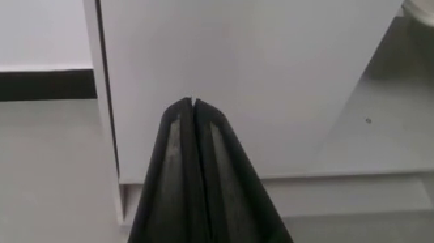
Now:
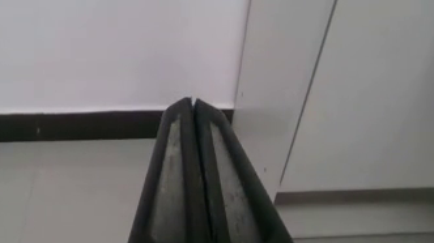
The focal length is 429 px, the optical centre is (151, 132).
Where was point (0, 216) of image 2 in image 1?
out of view
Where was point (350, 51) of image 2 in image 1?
[132, 31]
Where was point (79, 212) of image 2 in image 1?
out of view
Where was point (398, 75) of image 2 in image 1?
[212, 58]
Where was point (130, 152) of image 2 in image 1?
out of view
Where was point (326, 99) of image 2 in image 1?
[126, 87]
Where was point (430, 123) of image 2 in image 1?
[278, 111]
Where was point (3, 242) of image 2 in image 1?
out of view
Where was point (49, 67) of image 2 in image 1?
out of view
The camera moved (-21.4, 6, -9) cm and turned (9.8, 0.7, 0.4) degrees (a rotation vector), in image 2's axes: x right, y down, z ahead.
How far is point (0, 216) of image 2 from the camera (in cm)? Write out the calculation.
Same point in image 1: out of view, so can't triangulate
Estimated depth: about 66.4 cm
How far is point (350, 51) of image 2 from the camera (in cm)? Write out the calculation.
Same point in image 1: (132, 31)
Lens distortion: small
Corrected for the turn = (132, 31) rotated by (-9.8, -0.7, -0.4) degrees = (127, 106)
Parallax in x = 127 - 350 = -223 px
Pixels from centre = 127 - 151 = -24 px
Depth = (focal length * move right - pixels from centre * move ahead) / parallax = (429 * (-21.4) - (-24) * (-9)) / (-223) = (-9180.6 - 216) / (-223) = -9396.6 / (-223) = 42.1 cm
